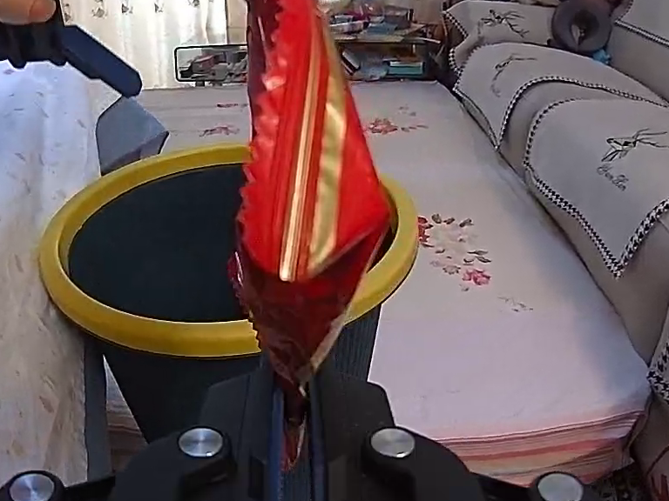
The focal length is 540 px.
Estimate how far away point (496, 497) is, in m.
0.07
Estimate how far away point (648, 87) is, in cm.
146.7
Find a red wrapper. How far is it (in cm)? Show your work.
Location: (313, 212)
Endpoints: (246, 174), (377, 178)
Size in the image = √((377 - 246)² + (178 - 174)²) = 131 px
Real size ≈ 1.9 cm
Distance = focal length · real size / size in the image = 540 · 1.9 / 131 = 7.8 cm
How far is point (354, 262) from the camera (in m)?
0.07
